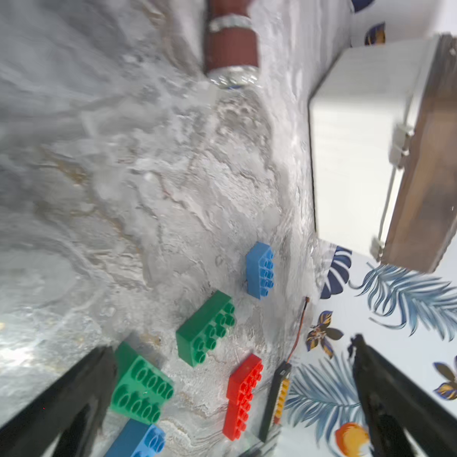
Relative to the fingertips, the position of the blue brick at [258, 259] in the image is higher.
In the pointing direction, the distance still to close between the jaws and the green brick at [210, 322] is 0.11 meters.
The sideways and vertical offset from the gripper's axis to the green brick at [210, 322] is 0.02 meters to the left and 0.11 meters down.
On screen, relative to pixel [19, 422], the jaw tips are higher.
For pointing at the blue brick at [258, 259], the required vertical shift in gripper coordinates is down.
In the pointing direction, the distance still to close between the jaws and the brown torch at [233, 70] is 0.13 meters.
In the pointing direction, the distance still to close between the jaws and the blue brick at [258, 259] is 0.19 meters.
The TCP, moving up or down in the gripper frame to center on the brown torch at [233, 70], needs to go 0.09 meters up.
